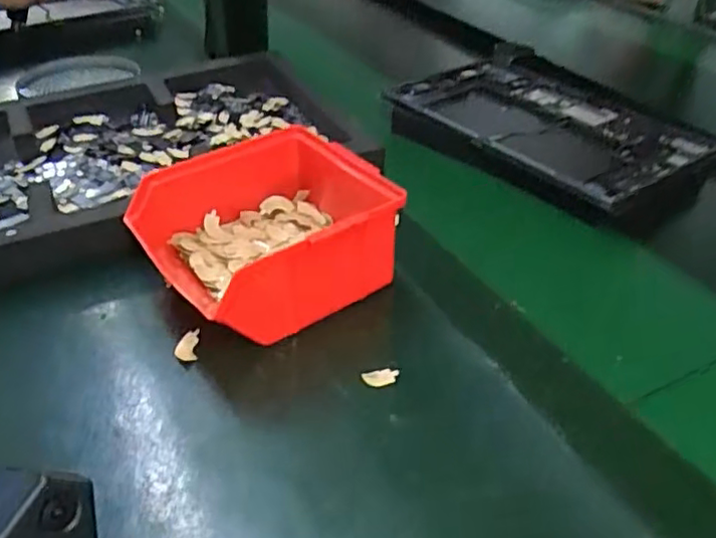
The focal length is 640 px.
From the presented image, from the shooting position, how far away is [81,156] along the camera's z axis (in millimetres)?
515

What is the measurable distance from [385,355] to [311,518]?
0.101m

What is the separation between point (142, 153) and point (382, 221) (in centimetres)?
24.5

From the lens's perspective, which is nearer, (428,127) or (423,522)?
(423,522)

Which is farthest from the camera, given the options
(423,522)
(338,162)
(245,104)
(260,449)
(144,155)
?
(245,104)

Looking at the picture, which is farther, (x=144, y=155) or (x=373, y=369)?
(x=144, y=155)

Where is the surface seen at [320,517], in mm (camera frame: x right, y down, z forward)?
(-17, 111, 289)

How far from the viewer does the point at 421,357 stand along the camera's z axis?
0.358 meters

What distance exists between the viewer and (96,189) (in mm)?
473

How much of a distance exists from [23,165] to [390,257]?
30.8cm

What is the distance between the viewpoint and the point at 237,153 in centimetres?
42.0

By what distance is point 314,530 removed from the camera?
284 mm

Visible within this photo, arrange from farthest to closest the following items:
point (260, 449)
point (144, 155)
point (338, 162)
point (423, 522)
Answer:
point (144, 155) > point (338, 162) > point (260, 449) > point (423, 522)

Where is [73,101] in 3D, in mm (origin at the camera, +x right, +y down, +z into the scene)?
(-251, -148, 568)

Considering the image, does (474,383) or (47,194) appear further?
(47,194)

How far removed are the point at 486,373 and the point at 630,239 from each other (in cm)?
20.0

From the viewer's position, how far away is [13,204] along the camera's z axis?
18.21 inches

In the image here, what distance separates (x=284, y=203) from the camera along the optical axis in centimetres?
45.2

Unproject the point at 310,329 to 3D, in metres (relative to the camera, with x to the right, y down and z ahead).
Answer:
(-0.027, 0.035, 0.374)

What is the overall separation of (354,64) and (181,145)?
39.4 cm

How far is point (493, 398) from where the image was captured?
0.332 metres

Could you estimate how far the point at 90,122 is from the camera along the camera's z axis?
0.557m

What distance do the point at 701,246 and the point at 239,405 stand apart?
1.210ft
